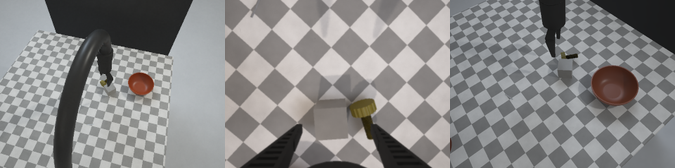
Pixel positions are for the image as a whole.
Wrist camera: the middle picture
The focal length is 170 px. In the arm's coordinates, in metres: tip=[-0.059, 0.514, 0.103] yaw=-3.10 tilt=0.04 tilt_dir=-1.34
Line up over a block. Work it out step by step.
Block: pixel (330, 119)
Where the gripper would land: (337, 98)
Offset right in the picture ≈ -0.009 m
Offset up in the picture ≈ -0.017 m
Picture right, in the arm's axes = (cos(yaw), sin(yaw)) = (cos(-3.10), sin(-3.10)) = (-0.999, -0.042)
Picture up, in the arm's axes = (-sin(yaw), cos(yaw)) = (0.042, -0.999)
Move = offset right · picture right + offset up · picture up = -0.009 · (-0.999, -0.042) + (-0.017) · (0.042, -0.999) = (0.008, 0.017) m
Target = tip + move = (-0.059, 0.514) + (0.008, 0.017) = (-0.051, 0.531) m
Distance to move = √(0.008² + 0.017²) = 0.019 m
Lined up before moving (within 0.02 m)? 0.019 < 0.02, so yes
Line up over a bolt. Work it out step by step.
Bolt: pixel (363, 111)
Where the gripper would land: (337, 98)
Offset right in the picture ≈ 0.036 m
Offset up in the picture ≈ -0.007 m
Picture right, in the arm's axes = (cos(yaw), sin(yaw)) = (cos(-3.10), sin(-3.10)) = (-0.999, -0.042)
Picture up, in the arm's axes = (-sin(yaw), cos(yaw)) = (0.042, -0.999)
Move = offset right · picture right + offset up · picture up = 0.036 · (-0.999, -0.042) + (-0.007) · (0.042, -0.999) = (-0.036, 0.005) m
Target = tip + move = (-0.059, 0.514) + (-0.036, 0.005) = (-0.095, 0.519) m
Distance to move = √((-0.036)² + 0.005²) = 0.036 m
Lined up before moving (within 0.02 m)? 0.036 ≥ 0.02, so no
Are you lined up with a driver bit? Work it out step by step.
Driver bit: pixel (255, 7)
Where the gripper would land: (337, 98)
Offset right in the picture ≈ -0.120 m
Offset up in the picture ≈ 0.136 m
Picture right, in the arm's axes = (cos(yaw), sin(yaw)) = (cos(-3.10), sin(-3.10)) = (-0.999, -0.042)
Picture up, in the arm's axes = (-sin(yaw), cos(yaw)) = (0.042, -0.999)
Move = offset right · picture right + offset up · picture up = -0.120 · (-0.999, -0.042) + 0.136 · (0.042, -0.999) = (0.126, -0.131) m
Target = tip + move = (-0.059, 0.514) + (0.126, -0.131) = (0.067, 0.383) m
Distance to move = √(0.126² + (-0.131)²) = 0.182 m
Lined up (within 0.02 m)? 0.182 ≥ 0.02, so no
